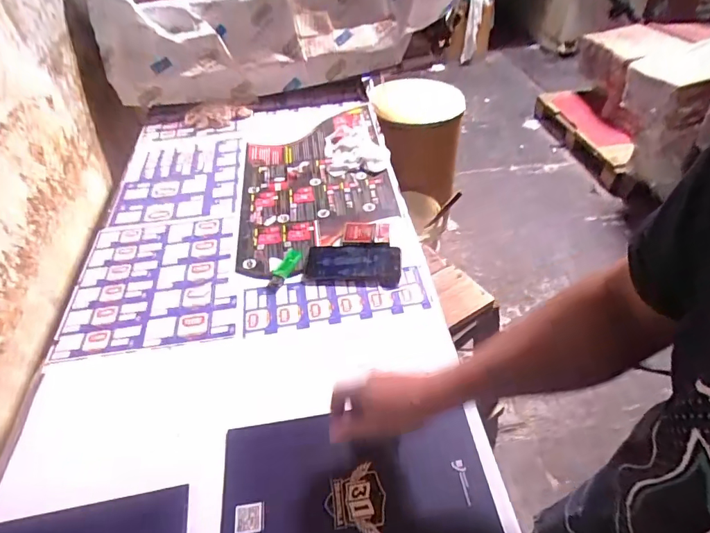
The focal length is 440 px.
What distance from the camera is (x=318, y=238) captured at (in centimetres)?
81.1

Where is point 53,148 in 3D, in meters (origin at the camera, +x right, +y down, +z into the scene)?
(-0.630, -0.245, 0.919)

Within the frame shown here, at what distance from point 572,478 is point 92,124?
5.131 ft

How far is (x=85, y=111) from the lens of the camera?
111.1 cm

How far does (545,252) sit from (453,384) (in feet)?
5.062

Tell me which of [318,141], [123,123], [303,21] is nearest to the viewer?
[318,141]

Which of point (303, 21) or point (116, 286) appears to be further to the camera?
point (303, 21)

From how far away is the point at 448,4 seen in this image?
3.652 ft

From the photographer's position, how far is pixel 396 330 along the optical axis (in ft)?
2.267

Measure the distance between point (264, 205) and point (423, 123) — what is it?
86.6 cm

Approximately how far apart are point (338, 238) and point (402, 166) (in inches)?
36.97

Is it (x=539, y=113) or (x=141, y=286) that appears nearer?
(x=141, y=286)

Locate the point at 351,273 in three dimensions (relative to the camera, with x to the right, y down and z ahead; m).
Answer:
(-0.005, 0.011, 0.734)

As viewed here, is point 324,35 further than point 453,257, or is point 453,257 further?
point 453,257

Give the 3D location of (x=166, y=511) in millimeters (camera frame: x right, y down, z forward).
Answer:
(-209, 272, 490)

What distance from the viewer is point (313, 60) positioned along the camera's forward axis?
45.72 inches

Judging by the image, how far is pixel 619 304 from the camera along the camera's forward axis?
0.415 m

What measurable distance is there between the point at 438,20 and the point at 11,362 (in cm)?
116.9

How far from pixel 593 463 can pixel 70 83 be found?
5.491 ft

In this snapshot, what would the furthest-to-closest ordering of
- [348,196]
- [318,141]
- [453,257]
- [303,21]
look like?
[453,257], [303,21], [318,141], [348,196]

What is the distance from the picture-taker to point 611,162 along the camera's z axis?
204.3 centimetres

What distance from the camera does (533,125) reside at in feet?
8.176

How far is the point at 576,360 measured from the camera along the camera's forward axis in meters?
0.427
